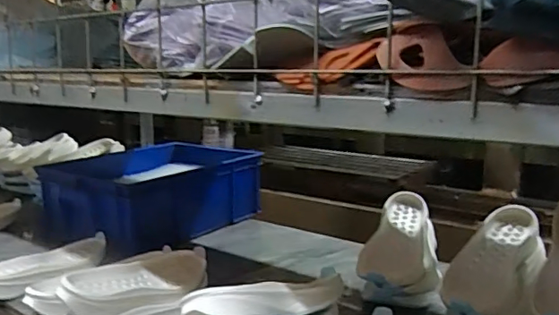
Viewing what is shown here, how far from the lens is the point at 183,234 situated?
1.232 meters

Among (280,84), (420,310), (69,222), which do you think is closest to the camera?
(280,84)

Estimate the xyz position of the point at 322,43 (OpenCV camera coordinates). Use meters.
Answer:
(0.039, -0.105, 0.472)

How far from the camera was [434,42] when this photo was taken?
38.5 centimetres

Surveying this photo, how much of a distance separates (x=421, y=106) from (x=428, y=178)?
188.2 centimetres

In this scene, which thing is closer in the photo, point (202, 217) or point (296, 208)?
point (202, 217)

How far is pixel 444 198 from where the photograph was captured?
2157 millimetres

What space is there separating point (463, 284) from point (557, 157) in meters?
1.476

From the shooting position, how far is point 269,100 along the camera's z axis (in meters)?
0.479

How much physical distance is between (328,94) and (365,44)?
5.2 cm

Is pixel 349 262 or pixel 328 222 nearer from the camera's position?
pixel 349 262

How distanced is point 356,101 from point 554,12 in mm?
155

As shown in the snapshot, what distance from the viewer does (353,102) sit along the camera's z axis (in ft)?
1.408

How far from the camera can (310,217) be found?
2107 mm

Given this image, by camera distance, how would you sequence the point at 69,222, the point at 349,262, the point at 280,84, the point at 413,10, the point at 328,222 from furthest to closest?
the point at 328,222
the point at 69,222
the point at 349,262
the point at 280,84
the point at 413,10

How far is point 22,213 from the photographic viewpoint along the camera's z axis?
135.6 cm

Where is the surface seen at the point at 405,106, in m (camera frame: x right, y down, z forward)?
(0.098, -0.040, 0.402)

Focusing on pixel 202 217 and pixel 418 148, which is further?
pixel 418 148

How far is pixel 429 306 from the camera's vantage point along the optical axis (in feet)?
2.894

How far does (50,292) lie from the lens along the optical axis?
0.824 metres

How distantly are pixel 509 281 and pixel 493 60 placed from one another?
515 millimetres

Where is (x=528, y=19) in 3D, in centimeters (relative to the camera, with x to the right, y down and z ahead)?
(17.0, -9.5, 35.2)

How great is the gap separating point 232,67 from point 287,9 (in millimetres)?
90
